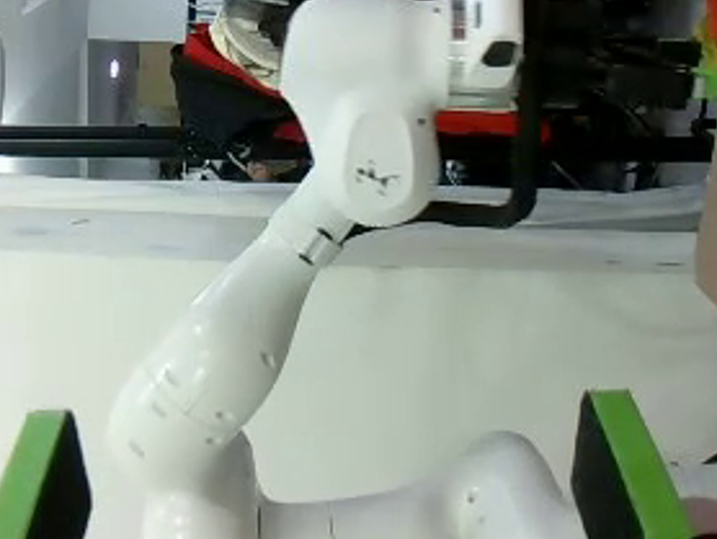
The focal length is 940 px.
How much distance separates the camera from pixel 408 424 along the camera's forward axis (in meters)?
1.656

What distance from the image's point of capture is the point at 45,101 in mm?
4363

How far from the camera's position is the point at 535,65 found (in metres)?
0.658

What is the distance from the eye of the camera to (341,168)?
0.696 m

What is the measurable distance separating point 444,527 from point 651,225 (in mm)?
907

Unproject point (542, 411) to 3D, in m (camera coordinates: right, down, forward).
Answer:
(0.332, 0.260, 1.662)

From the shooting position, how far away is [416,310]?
5.129 feet

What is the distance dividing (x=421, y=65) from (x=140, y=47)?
496.2 cm

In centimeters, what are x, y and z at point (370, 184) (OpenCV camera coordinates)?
(0.9, -6.3, 69.9)

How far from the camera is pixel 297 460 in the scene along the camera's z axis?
5.460ft

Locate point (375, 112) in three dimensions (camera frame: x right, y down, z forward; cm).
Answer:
(1.3, -11.5, 67.7)

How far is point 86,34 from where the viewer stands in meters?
5.117

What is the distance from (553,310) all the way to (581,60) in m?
0.942

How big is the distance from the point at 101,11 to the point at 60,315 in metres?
4.042

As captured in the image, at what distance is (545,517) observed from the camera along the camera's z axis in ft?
2.836

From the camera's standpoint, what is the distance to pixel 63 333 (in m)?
1.589
